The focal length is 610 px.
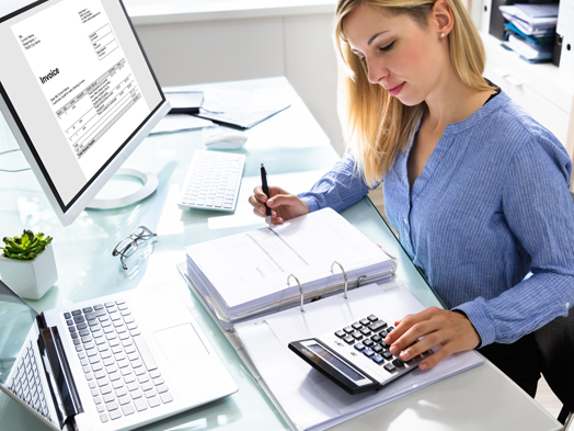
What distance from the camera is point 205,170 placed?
1402 millimetres

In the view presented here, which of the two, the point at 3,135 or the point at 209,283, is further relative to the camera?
the point at 3,135

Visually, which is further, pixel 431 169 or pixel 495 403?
pixel 431 169

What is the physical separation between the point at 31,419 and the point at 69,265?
1.24 ft

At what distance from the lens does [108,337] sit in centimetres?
88

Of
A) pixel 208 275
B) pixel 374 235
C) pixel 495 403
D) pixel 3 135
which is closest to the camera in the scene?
pixel 495 403

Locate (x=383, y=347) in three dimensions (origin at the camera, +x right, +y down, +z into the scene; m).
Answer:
(0.13, 0.18, 0.82)

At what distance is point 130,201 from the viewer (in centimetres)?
130

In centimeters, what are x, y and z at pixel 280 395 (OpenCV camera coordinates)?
(-1, 23, 78)

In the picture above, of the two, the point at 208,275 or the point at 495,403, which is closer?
the point at 495,403

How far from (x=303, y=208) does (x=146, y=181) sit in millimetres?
400

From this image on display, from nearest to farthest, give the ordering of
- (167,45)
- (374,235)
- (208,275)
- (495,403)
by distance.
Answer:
(495,403), (208,275), (374,235), (167,45)

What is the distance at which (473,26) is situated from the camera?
1059mm

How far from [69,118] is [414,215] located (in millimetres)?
647

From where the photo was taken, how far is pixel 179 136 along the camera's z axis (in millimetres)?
1642

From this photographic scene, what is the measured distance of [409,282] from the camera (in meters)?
1.02

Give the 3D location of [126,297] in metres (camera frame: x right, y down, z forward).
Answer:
(-0.25, 0.13, 0.96)

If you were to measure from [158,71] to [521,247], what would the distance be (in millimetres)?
1807

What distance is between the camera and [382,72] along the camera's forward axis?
1.04 metres

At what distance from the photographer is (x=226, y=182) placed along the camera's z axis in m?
1.36

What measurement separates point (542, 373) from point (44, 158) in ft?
3.03

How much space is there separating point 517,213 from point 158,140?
98 cm

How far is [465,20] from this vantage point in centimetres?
104
